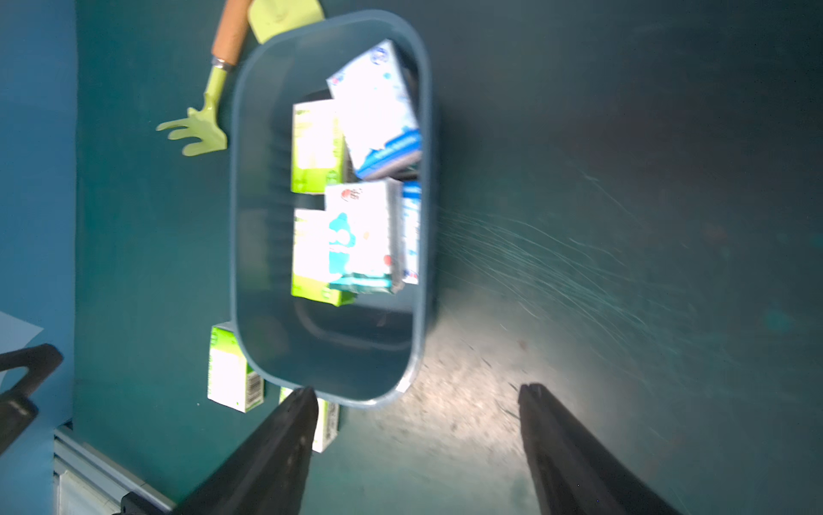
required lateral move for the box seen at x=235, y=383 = left
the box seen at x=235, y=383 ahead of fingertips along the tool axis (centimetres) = 13.5
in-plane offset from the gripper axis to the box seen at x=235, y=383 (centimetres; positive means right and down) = [-17.7, 15.7]
